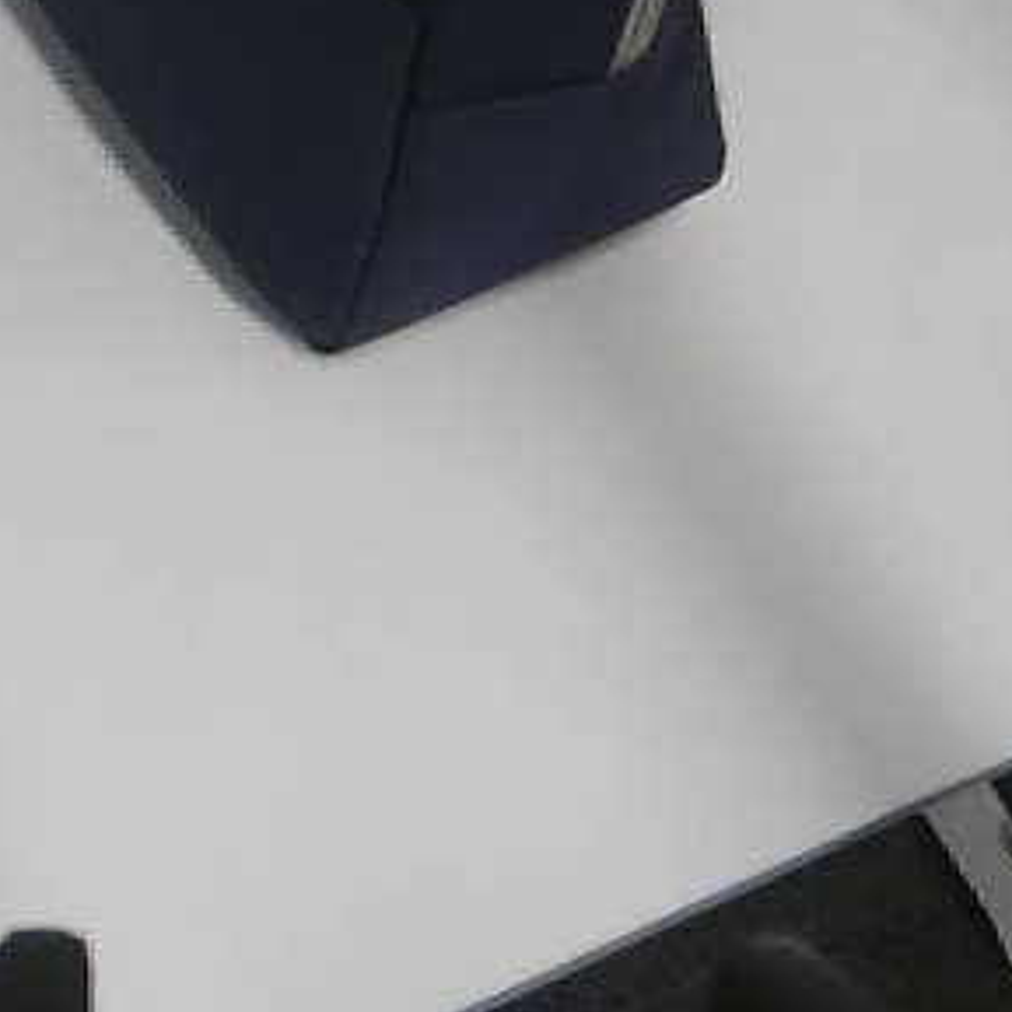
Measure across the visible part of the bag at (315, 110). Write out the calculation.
Actual span ≈ 17.7 cm
Edge pixels: (82, 110), (719, 110)
Apparent span = 719 - 82 = 637 px
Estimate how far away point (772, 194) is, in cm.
51.3
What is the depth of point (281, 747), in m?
0.406
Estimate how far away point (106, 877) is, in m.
0.385
